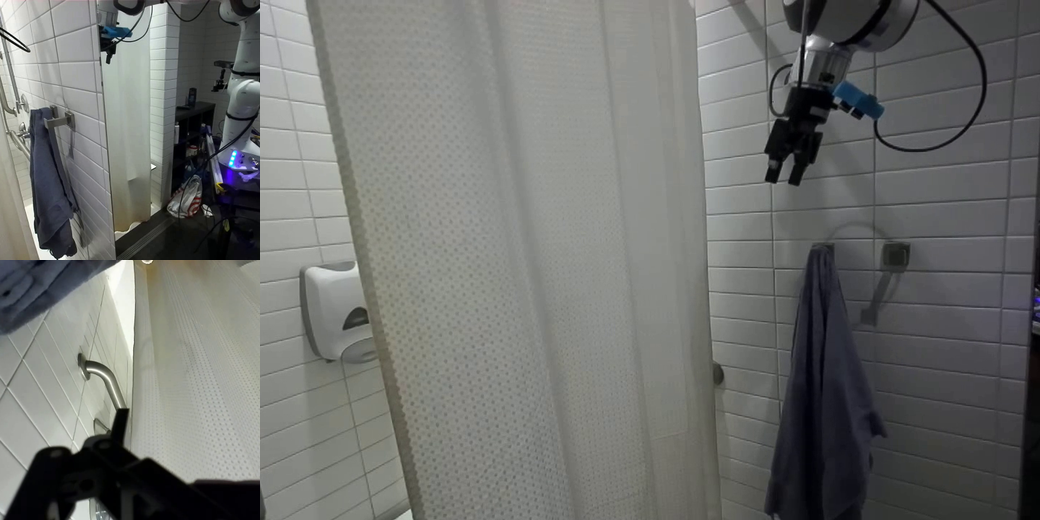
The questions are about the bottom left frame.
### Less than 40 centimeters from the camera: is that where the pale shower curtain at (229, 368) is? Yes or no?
no

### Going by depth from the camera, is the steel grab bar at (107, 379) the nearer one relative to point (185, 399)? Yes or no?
no

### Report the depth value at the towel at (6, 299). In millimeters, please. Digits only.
294

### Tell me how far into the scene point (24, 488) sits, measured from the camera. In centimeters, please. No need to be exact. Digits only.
9

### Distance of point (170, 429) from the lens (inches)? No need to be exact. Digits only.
17

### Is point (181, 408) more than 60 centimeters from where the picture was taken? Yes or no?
no

